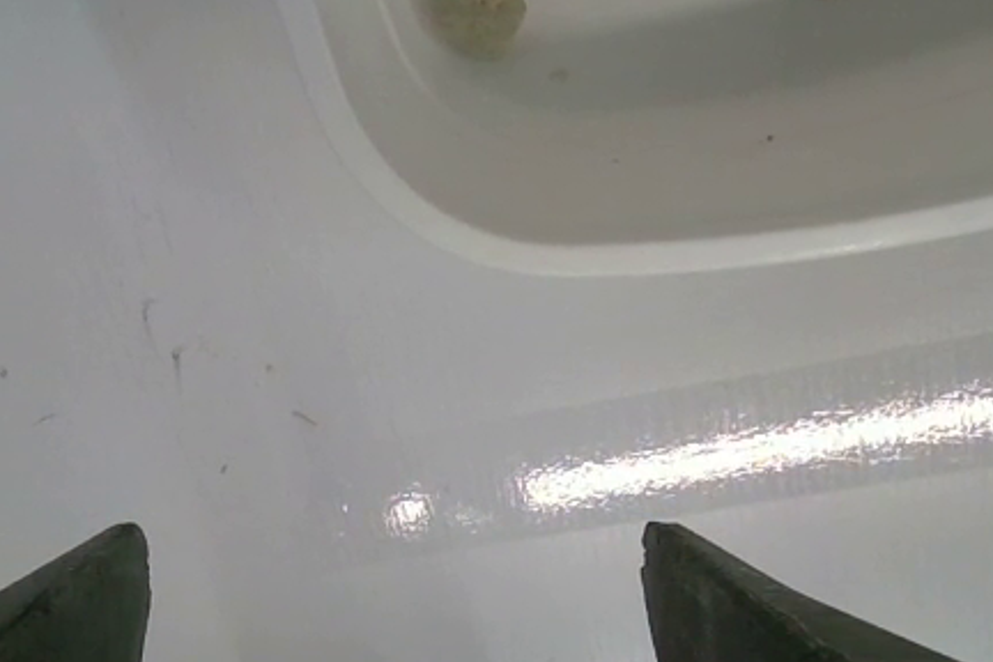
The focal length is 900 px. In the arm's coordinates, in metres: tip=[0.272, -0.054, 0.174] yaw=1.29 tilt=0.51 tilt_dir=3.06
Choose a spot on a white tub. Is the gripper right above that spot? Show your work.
White tub: pixel (826, 67)
Spot straight below the gripper: (453, 313)
Gap right in the image ≈ 0.106 m
Gap up in the image ≈ 0.075 m
Image right, in the arm's axes = (cos(yaw), sin(yaw)) = (cos(1.29), sin(1.29)) = (0.277, 0.961)
Image up, in the arm's axes = (-sin(yaw), cos(yaw)) = (-0.961, 0.277)
Move = gap right × image right + gap up × image up = 0.106 × (0.277, 0.961) + 0.075 × (-0.961, 0.277) = (-0.043, 0.123) m
Target = tip + move = (0.272, -0.054) + (-0.043, 0.123) = (0.229, 0.069) m
Distance to move = √((-0.043)² + 0.123²) = 0.130 m
Lined up (within 0.02 m)? 0.130 ≥ 0.02, so no
